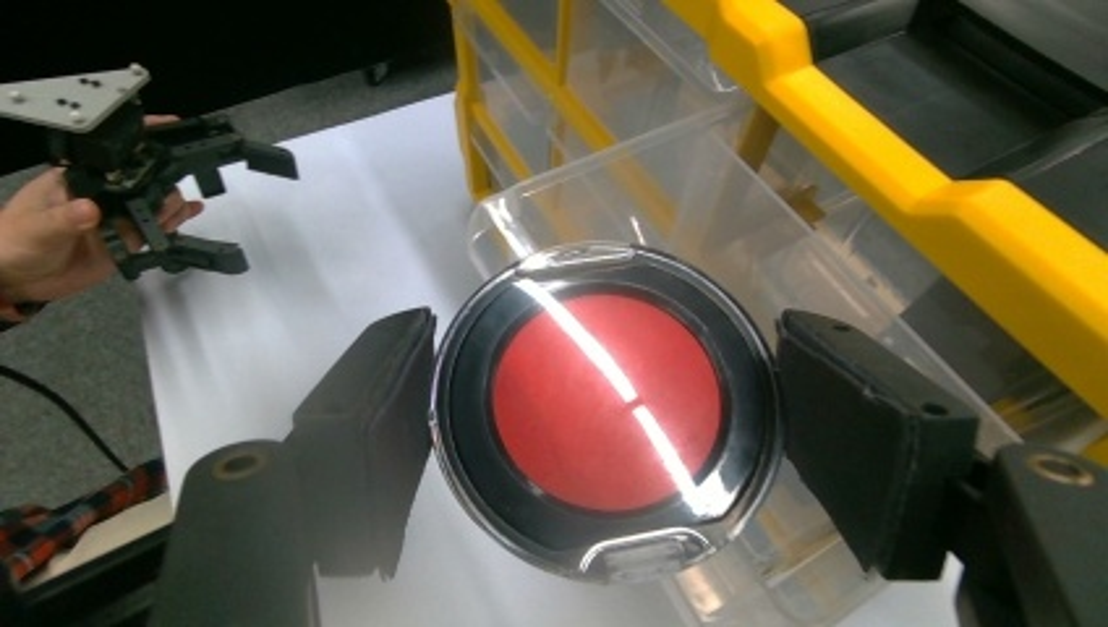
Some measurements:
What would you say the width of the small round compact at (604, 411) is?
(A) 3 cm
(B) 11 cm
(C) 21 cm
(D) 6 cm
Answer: D
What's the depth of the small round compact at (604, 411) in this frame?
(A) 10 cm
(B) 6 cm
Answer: A
